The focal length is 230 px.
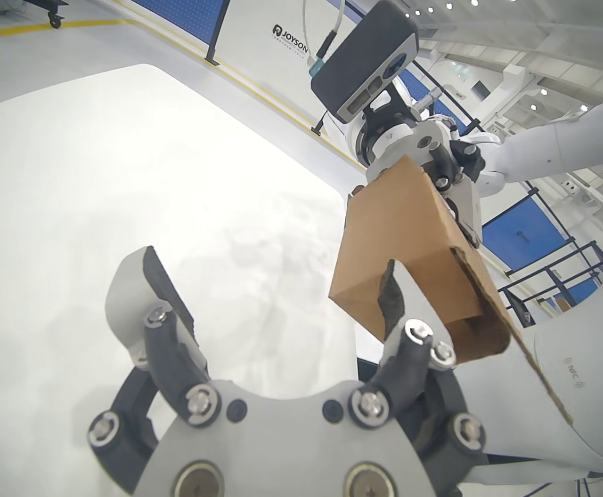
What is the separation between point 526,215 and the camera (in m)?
3.048

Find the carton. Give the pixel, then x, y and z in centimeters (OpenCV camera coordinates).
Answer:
(400, 235), at (6.6, -1.0, 13.1)

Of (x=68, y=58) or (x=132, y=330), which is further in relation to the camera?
(x=68, y=58)

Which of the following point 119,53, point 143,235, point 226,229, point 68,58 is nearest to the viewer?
point 143,235

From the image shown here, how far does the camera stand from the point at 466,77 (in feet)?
13.172

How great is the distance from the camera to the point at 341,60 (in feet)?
0.457

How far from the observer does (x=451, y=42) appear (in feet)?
13.893

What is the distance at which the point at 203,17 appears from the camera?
7.004 feet

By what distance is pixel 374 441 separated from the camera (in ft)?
0.165

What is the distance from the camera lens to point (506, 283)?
131.43 inches

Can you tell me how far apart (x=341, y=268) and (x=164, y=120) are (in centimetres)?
44.9

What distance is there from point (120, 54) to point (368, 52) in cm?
241.6

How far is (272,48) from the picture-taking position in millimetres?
2260

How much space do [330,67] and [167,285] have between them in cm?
16.5

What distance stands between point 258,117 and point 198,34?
120.1 cm

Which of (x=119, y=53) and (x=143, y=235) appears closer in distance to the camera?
(x=143, y=235)

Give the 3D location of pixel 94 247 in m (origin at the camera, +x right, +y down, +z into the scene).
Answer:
(-0.204, -0.005, 0.229)

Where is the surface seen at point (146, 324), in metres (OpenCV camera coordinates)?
(-0.048, 0.024, 0.074)
